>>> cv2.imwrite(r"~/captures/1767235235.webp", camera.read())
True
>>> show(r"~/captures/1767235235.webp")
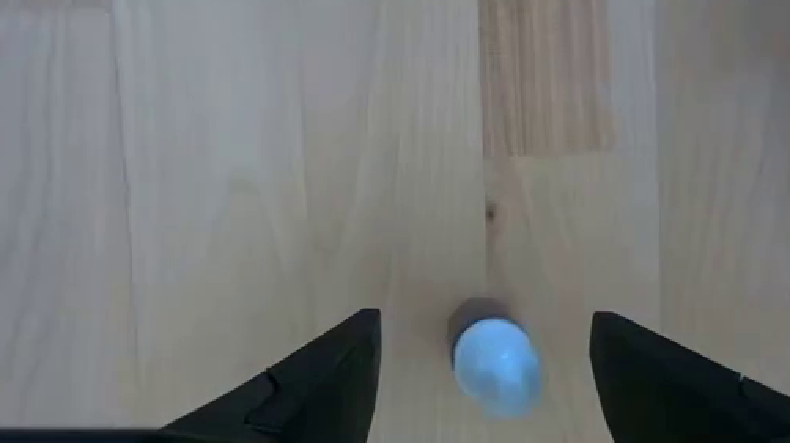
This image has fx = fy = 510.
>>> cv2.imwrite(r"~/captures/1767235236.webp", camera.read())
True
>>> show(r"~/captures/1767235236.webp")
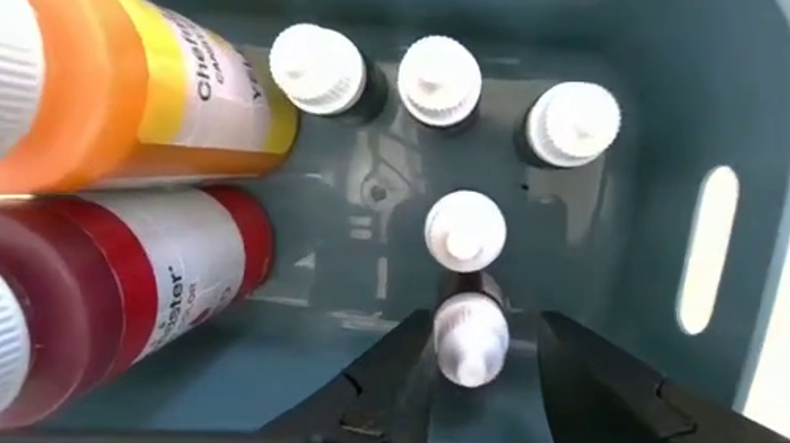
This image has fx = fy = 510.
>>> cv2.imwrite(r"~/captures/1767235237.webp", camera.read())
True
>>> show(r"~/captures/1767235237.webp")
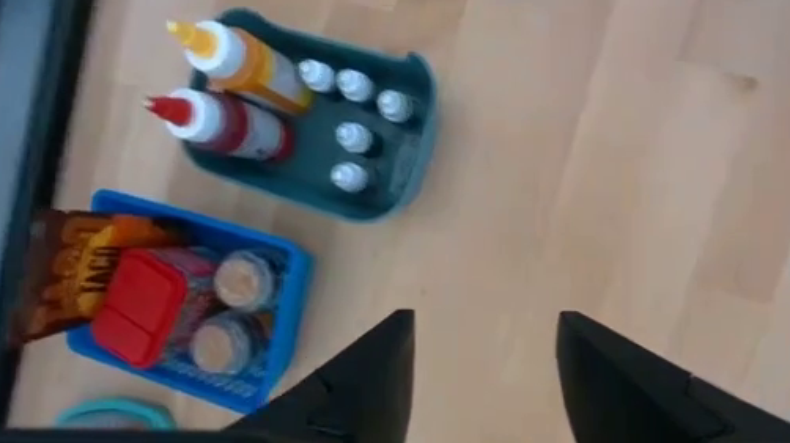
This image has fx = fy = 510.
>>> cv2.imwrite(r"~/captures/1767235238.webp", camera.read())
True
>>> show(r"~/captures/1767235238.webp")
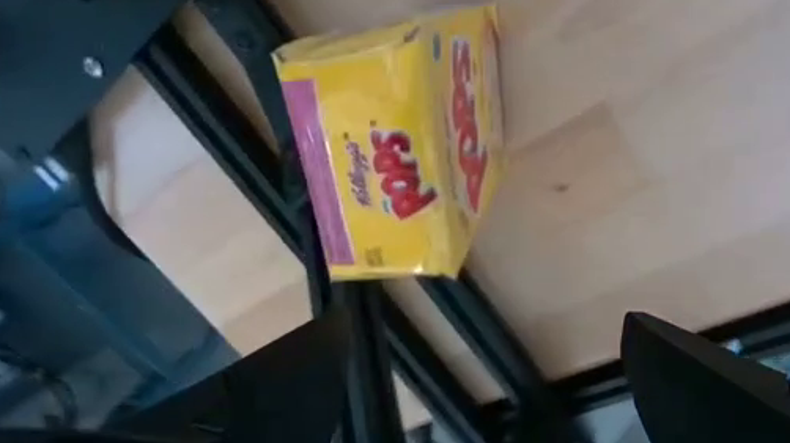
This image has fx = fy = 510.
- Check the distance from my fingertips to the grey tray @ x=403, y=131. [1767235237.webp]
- 25.6 centimeters
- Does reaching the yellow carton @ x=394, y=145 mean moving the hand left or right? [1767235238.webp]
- Left
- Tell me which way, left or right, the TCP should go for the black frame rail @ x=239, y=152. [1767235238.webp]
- Left
